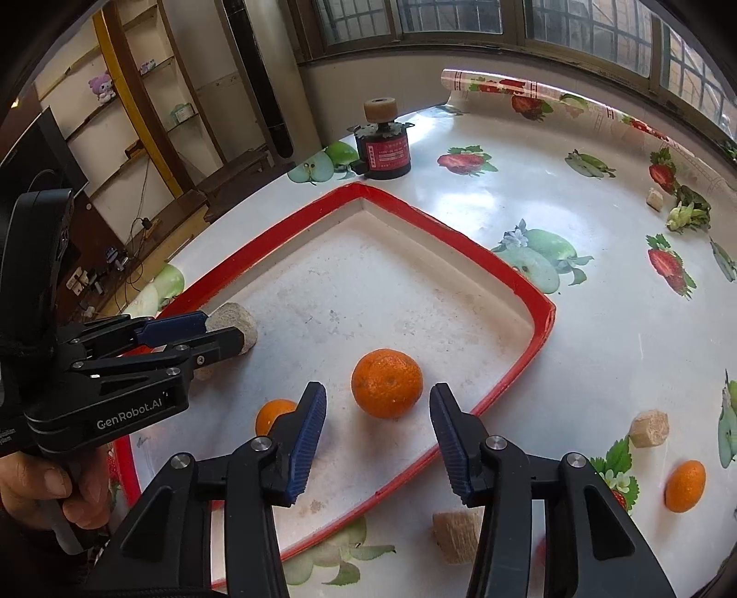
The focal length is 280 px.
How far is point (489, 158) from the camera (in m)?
0.293
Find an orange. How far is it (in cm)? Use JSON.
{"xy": [387, 378], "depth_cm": 13.3}
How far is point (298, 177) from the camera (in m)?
0.299
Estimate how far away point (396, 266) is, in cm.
21.1
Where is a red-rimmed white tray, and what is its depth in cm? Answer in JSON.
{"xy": [359, 273], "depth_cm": 21.3}
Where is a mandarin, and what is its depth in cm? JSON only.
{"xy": [275, 407], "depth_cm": 13.4}
